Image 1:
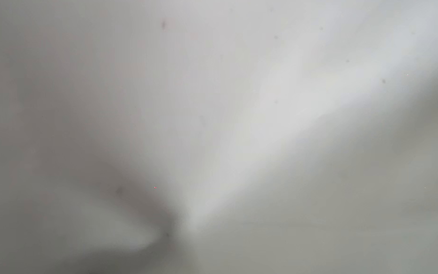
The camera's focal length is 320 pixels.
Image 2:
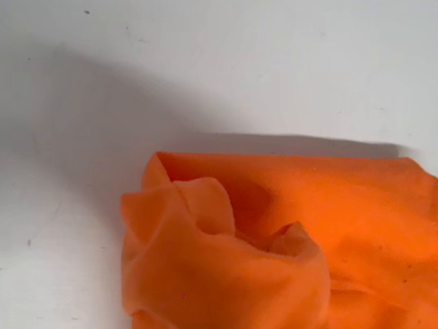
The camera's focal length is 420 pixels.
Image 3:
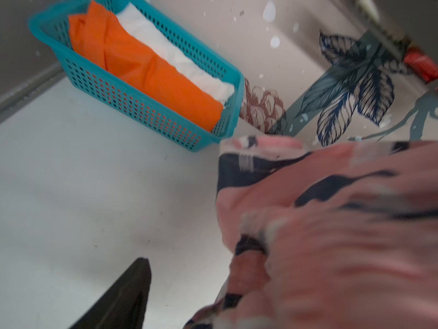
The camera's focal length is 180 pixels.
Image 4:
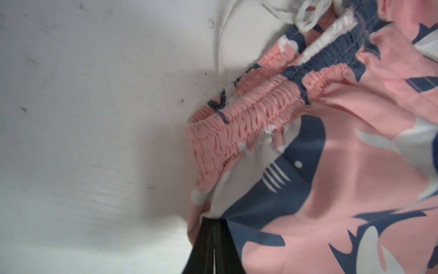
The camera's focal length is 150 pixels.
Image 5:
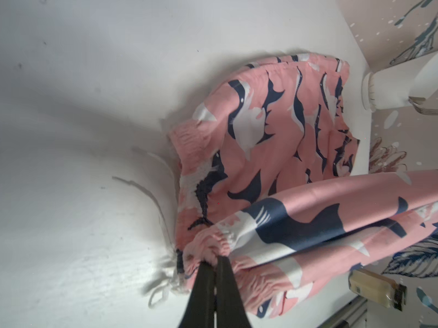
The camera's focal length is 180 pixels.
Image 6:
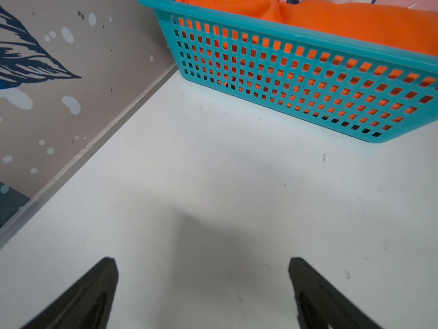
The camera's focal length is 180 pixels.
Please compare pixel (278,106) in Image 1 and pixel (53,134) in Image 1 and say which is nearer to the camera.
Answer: pixel (53,134) in Image 1
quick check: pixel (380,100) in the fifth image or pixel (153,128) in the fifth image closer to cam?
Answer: pixel (153,128) in the fifth image
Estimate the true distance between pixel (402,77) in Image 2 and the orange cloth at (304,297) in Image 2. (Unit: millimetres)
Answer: 136 mm
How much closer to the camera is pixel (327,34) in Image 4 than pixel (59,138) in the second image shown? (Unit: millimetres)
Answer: 60 mm
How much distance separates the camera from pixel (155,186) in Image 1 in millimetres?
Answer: 99 mm
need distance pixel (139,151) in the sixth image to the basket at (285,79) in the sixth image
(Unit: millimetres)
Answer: 181 mm
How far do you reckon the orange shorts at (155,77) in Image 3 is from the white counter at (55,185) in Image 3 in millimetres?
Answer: 241 mm
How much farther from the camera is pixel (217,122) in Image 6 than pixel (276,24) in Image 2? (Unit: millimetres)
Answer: 42 mm
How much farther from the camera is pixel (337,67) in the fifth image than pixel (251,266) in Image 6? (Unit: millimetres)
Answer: 237 mm
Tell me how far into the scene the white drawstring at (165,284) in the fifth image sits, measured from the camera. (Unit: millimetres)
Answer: 182 mm
